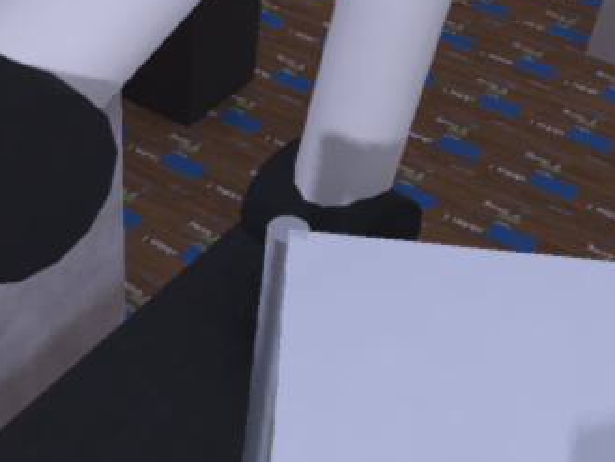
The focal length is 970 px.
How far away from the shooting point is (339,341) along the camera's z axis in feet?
1.385

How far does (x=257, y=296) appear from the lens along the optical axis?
0.780m

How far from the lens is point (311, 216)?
2.295 ft

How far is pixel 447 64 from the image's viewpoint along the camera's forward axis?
268.2 centimetres

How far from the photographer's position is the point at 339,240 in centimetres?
47.3

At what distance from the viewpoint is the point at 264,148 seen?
7.580ft

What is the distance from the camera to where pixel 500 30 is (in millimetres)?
2849

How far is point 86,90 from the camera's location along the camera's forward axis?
16.19 inches

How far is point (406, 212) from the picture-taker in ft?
2.341
